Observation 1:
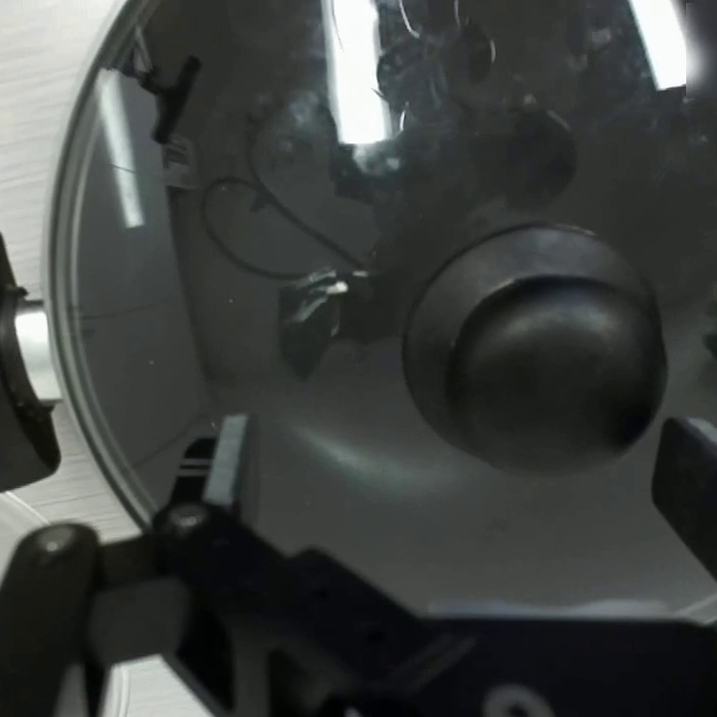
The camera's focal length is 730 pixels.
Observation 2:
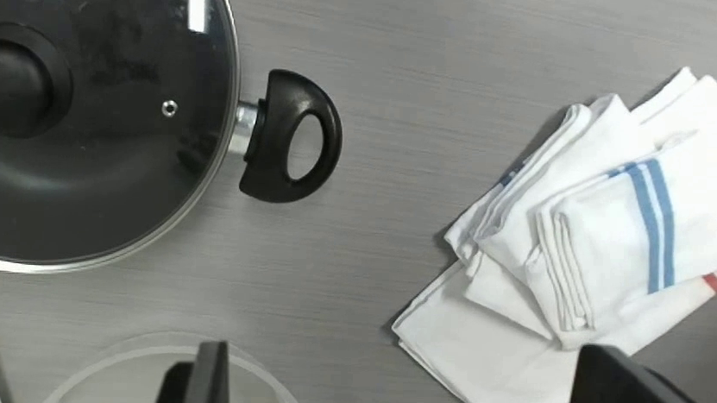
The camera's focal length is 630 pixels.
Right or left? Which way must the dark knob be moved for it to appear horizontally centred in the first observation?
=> Left
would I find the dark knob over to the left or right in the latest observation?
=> Left
